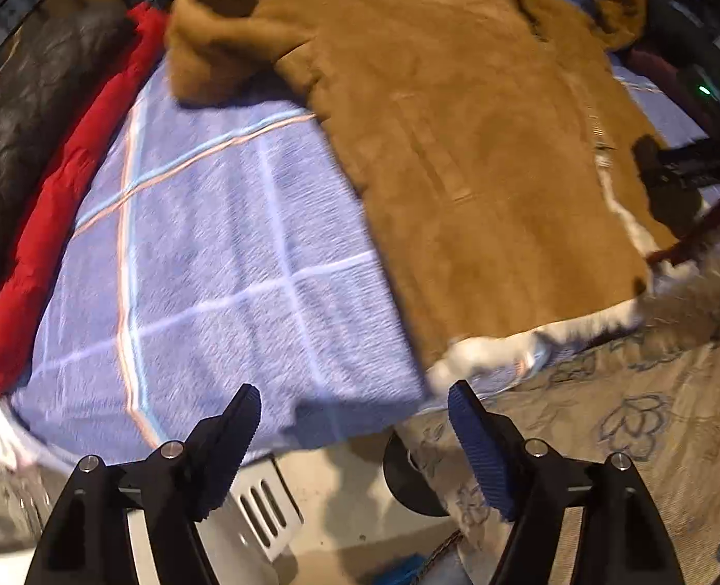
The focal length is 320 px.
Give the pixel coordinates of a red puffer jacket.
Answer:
[50, 222]

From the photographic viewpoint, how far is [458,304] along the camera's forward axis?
177 mm

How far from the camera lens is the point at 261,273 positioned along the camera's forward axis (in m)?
0.218

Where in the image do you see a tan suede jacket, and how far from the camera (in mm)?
(469, 123), 210 mm

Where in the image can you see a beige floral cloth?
(641, 417)

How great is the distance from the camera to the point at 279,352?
0.203 meters

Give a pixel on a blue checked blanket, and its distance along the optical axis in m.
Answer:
(210, 262), 0.223 m

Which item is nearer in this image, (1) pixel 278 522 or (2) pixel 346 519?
(1) pixel 278 522

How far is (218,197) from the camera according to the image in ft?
0.777

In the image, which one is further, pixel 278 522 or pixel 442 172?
pixel 278 522

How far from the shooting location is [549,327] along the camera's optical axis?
16.8 centimetres

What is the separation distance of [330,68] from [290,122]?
63mm

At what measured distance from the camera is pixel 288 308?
0.210 metres

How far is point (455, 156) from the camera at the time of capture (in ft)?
0.665

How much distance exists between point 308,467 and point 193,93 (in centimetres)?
85.3

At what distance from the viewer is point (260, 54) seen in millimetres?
201

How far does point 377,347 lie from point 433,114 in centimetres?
18.0

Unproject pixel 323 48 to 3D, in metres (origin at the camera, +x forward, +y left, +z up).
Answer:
(0.210, 0.030, 0.208)

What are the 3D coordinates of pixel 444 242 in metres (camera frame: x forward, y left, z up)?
(0.187, -0.051, 0.031)

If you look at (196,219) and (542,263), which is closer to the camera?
(542,263)

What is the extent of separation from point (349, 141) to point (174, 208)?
0.161 metres
